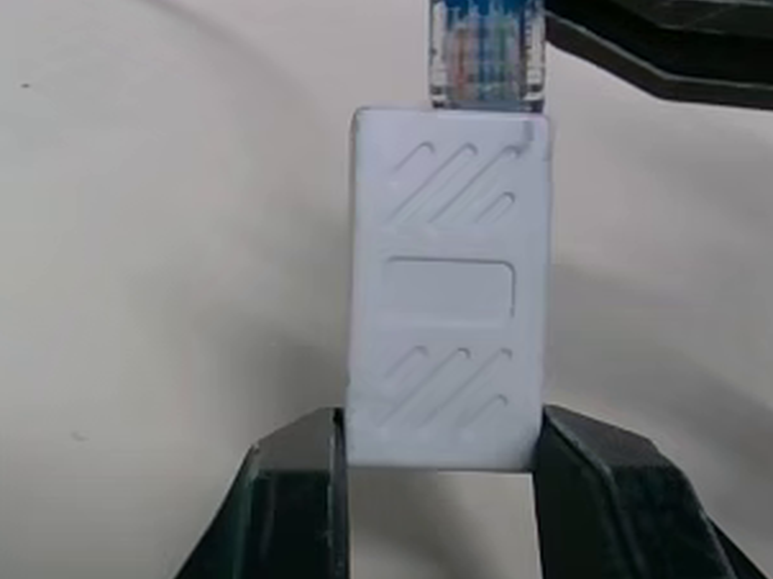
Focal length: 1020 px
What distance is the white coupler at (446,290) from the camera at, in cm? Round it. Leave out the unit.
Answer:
10
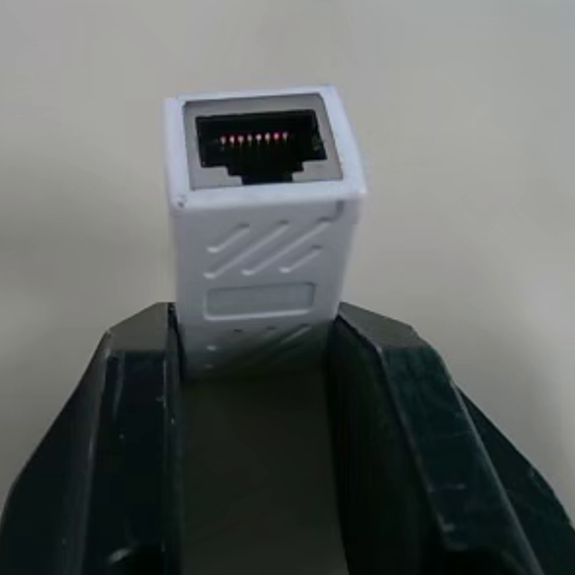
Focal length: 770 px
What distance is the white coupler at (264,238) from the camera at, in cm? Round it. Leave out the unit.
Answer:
8
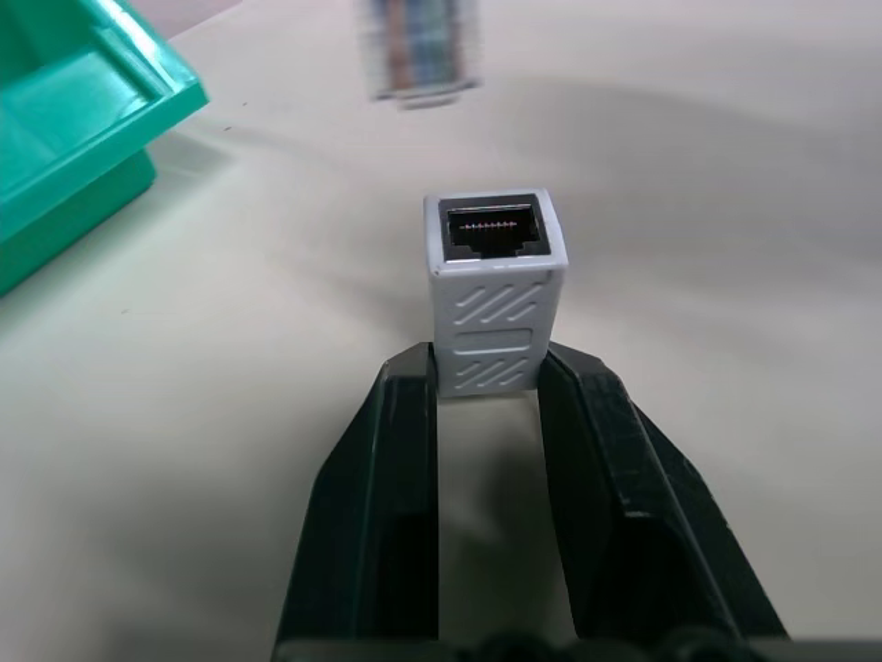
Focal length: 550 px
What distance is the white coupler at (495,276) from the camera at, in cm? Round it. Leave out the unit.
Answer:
8
